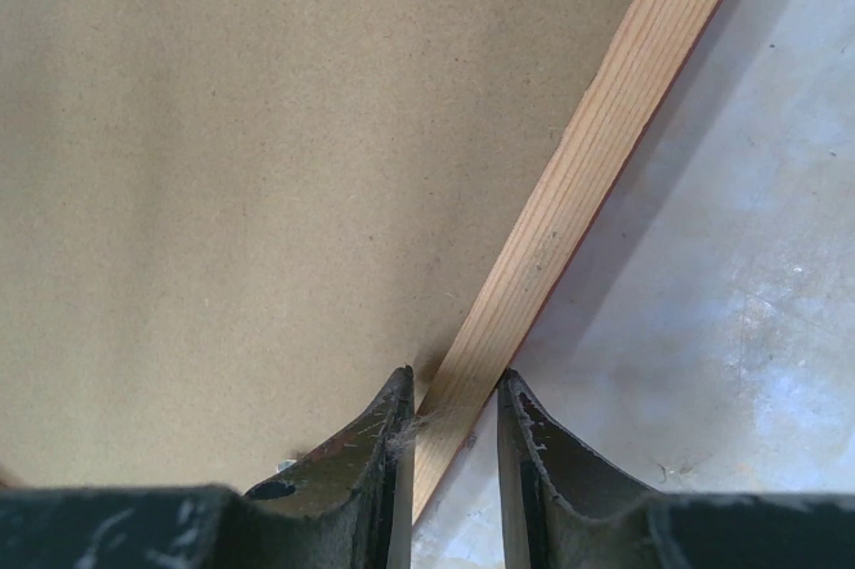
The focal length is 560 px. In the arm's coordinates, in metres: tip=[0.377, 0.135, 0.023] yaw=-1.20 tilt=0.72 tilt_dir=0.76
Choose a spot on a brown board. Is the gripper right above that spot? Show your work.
Brown board: at (236, 166)
Spot straight below the gripper: (462, 381)
Gap right in the image ~ -0.067 m
Gap up in the image ~ 0.056 m
Image right, in the arm's axes = (cos(yaw), sin(yaw)) = (cos(-1.20), sin(-1.20)) = (0.362, -0.932)
Image up, in the arm's axes = (-sin(yaw), cos(yaw)) = (0.932, 0.362)
Move = gap right * image right + gap up * image up = -0.067 * (0.362, -0.932) + 0.056 * (0.932, 0.362) = (0.028, 0.083) m
Goal = tip + move = (0.377, 0.135) + (0.028, 0.083) = (0.405, 0.218) m
Distance to move = sqrt(0.028**2 + 0.083**2) = 0.088 m
Lined up (within 0.02 m)? 0.088 >= 0.02, so no
